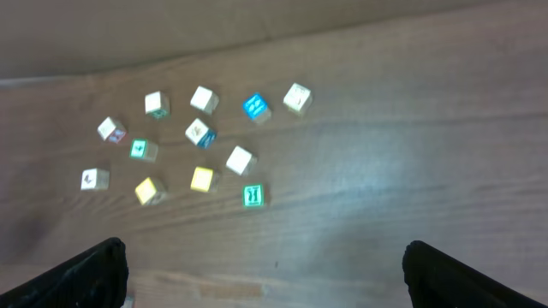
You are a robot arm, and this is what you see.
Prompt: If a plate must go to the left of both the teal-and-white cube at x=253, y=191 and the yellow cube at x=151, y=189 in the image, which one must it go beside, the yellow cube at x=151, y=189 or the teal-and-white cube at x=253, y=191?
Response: The yellow cube.

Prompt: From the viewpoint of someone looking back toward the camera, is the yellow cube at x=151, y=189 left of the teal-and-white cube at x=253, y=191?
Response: No.

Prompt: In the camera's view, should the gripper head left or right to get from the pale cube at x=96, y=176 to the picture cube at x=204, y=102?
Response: Right.

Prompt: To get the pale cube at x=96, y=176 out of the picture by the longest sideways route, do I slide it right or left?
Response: Right.

